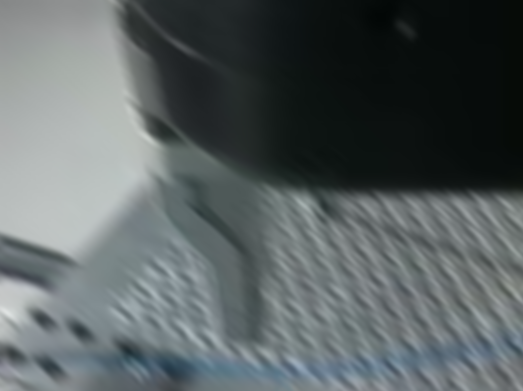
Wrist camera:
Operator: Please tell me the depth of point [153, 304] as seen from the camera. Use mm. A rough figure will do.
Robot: 661
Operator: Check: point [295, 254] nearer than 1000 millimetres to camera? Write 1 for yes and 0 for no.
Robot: 1
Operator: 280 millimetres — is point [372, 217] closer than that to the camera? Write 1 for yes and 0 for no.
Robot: 0
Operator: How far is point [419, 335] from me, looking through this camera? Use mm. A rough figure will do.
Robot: 601
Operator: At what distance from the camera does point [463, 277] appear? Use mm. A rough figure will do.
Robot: 628
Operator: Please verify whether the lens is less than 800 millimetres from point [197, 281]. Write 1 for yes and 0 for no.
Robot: 1
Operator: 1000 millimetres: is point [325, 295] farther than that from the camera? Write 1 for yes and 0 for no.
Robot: 0
